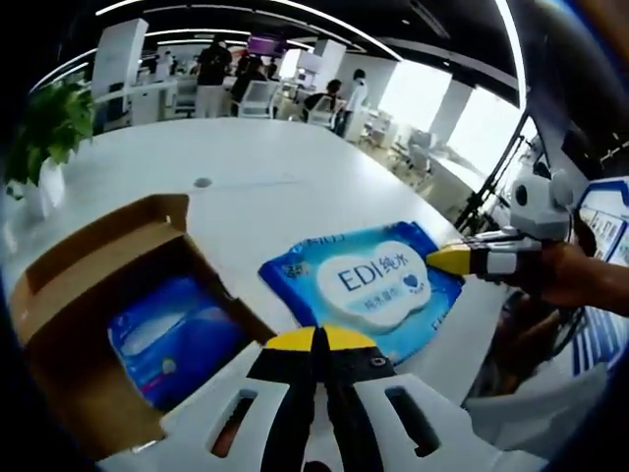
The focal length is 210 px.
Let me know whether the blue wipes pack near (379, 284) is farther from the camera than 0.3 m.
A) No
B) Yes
A
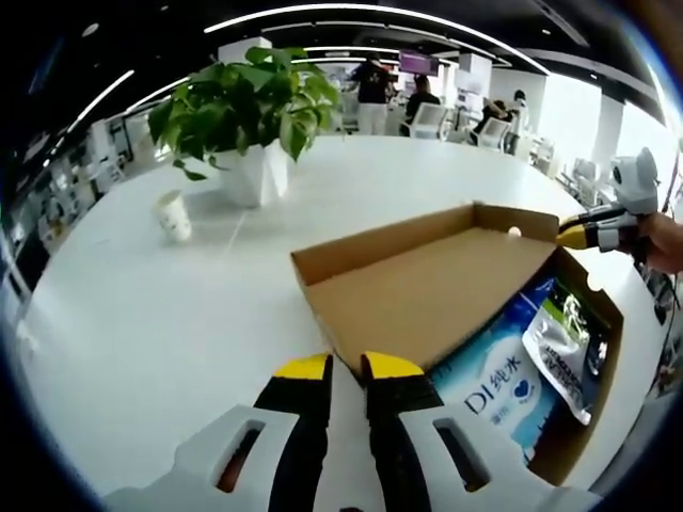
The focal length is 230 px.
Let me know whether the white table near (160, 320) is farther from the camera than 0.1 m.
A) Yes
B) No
A
